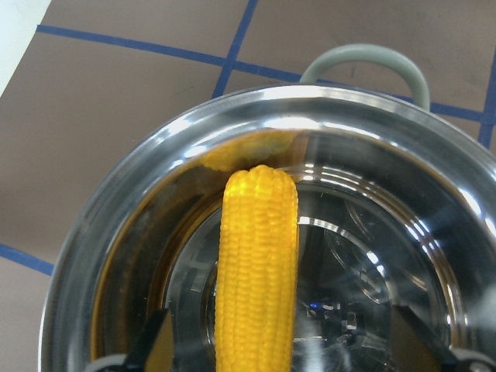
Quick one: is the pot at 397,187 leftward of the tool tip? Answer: No
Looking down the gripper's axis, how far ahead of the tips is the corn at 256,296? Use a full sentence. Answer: Looking down the gripper's axis, the fingertips are behind the corn at 256,296 by 1.5 inches.
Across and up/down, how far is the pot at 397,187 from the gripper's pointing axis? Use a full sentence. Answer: The in-plane displacement from the gripper axis to the pot at 397,187 amounts to 2.8 inches to the right and 2.1 inches up.
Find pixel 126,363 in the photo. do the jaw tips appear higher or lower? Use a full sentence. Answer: In the photo, the jaw tips appear higher than pixel 126,363.
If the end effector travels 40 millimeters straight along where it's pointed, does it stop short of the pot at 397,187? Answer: Yes
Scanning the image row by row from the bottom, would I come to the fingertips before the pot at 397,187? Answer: Yes.
